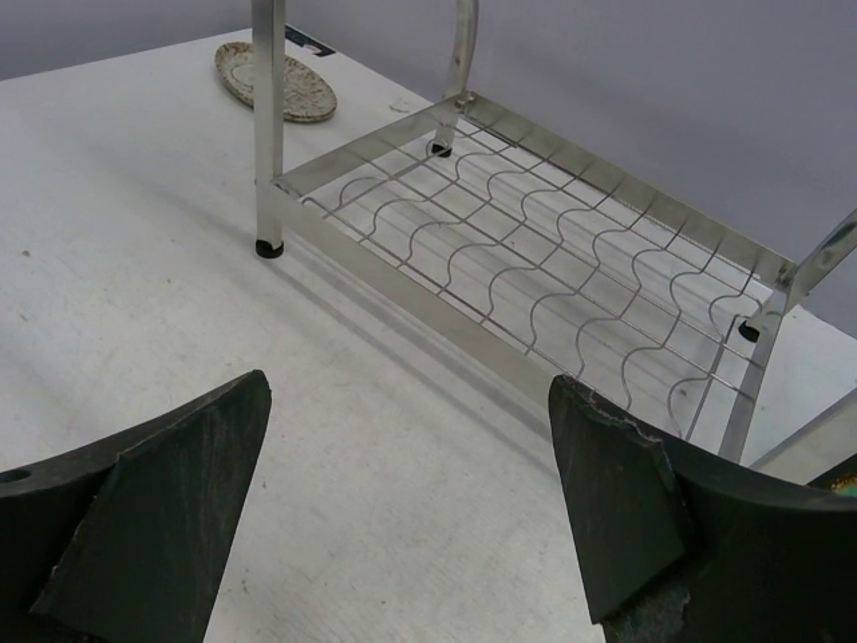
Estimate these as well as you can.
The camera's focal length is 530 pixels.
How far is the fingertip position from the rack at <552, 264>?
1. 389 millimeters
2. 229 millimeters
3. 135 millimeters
1
